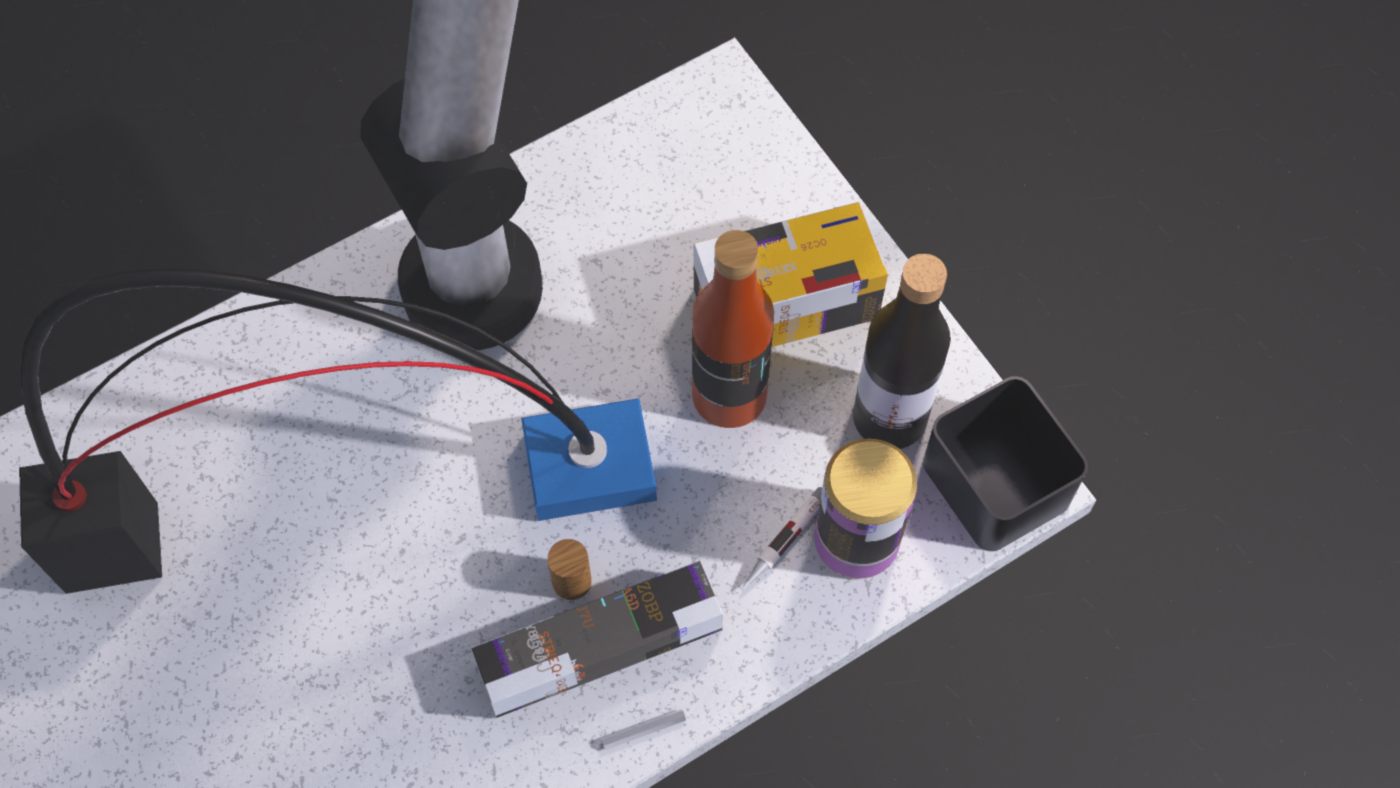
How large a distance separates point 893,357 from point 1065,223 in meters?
1.105

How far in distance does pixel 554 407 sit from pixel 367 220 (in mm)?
1102

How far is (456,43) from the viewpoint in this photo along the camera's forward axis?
114.3cm

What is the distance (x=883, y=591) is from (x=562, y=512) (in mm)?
253

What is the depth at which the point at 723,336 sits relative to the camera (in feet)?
4.215

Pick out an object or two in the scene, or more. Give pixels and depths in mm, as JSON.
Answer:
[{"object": "marker", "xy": [786, 536], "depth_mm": 1364}, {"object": "box", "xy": [812, 271], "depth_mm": 1392}]

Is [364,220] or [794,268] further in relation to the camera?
[364,220]

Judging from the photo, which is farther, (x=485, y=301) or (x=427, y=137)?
(x=485, y=301)

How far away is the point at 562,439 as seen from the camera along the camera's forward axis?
137.5 cm

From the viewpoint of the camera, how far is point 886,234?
58.83 inches

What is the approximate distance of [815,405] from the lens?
1.426m

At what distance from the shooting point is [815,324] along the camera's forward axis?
4.703 feet

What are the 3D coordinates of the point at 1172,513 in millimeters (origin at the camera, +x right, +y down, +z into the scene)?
(566, 143, 2141)

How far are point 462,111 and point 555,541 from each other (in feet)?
1.161

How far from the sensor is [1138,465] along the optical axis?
216.8cm

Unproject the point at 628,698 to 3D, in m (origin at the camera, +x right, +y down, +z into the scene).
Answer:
(-0.053, 0.225, 1.322)

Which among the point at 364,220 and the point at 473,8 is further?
the point at 364,220

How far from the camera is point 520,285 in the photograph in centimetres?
143.2
